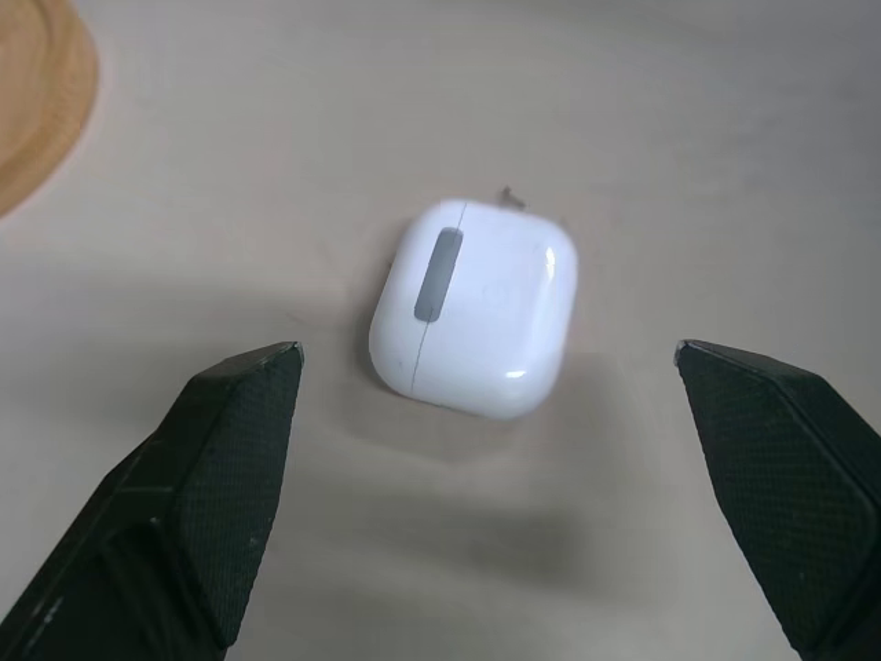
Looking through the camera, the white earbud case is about 4.8 in away.
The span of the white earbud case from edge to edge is 1.7 in.
